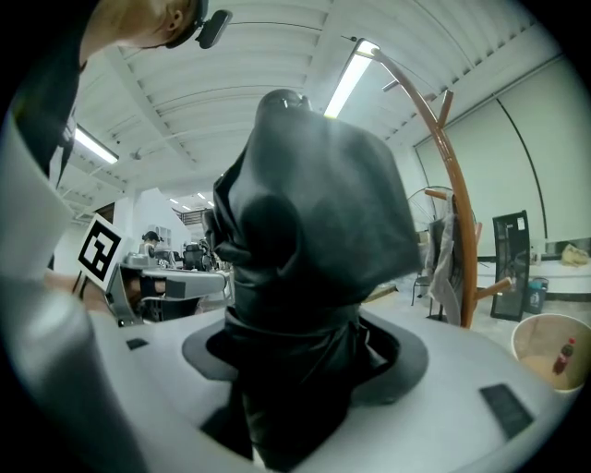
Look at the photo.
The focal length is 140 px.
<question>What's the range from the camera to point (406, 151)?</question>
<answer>approximately 1.982 meters</answer>
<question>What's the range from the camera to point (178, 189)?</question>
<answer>approximately 2.763 meters</answer>
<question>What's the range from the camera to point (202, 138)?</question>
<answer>approximately 1.645 meters</answer>
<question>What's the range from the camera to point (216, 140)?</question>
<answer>approximately 1.802 meters</answer>
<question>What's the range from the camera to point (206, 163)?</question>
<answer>approximately 2.243 meters</answer>
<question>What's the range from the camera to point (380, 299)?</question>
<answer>approximately 1.980 meters</answer>
